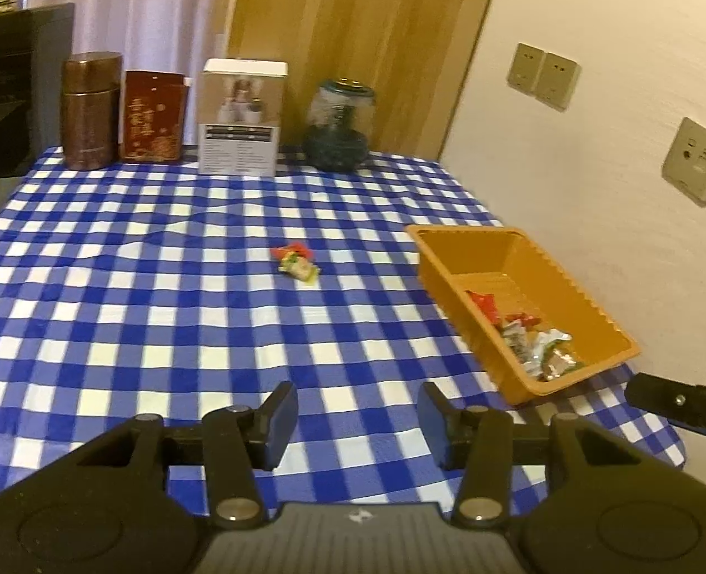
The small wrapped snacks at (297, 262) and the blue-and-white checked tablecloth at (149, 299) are 7 inches apart.
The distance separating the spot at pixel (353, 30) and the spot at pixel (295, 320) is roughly 23 inches.
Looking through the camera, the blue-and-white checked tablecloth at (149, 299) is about 16 inches away.
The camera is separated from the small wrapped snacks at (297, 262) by 19 inches.
